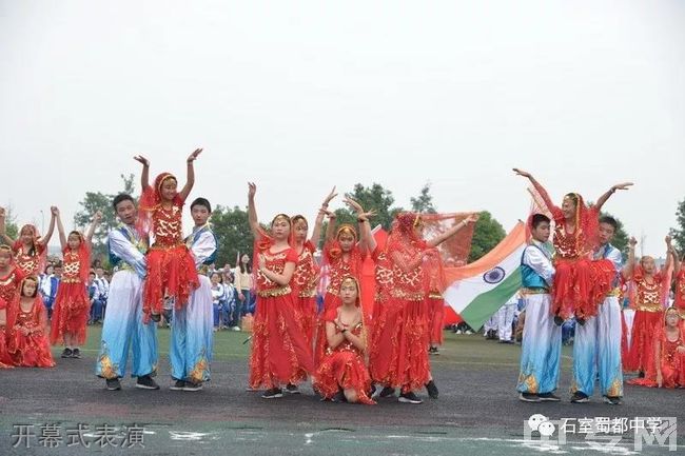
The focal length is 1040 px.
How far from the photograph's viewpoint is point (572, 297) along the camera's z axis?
1048 centimetres

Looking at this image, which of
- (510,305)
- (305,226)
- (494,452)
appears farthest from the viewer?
(510,305)

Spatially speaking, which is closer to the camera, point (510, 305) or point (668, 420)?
point (668, 420)

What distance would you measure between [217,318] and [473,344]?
725 centimetres

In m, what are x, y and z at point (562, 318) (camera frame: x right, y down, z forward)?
(2.23, 0.92, 10.54)

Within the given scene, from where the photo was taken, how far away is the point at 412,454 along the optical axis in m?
6.88

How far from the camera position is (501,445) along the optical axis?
7383 mm

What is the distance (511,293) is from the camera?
2342cm

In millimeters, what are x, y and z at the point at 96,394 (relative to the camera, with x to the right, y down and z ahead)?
(-2359, 1596, 9953)

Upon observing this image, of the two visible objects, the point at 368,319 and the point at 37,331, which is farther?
the point at 37,331

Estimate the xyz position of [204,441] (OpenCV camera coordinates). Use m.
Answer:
(-0.94, 1.47, 7.12)

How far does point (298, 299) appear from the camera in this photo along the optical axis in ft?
36.9

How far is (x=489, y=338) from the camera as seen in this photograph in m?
28.5

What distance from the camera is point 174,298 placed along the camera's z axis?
10500 mm

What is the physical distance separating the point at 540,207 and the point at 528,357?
61.9 inches

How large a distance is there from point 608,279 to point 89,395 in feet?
17.5

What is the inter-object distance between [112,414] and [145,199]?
2805 millimetres

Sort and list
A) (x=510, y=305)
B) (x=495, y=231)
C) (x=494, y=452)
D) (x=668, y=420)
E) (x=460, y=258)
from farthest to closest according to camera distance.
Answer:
(x=495, y=231)
(x=510, y=305)
(x=460, y=258)
(x=668, y=420)
(x=494, y=452)

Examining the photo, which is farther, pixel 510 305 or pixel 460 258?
pixel 510 305

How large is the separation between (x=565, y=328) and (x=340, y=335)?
572 inches

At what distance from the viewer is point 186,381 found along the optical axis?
10742 mm

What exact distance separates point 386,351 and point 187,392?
2037 millimetres

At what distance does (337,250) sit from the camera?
36.3 feet
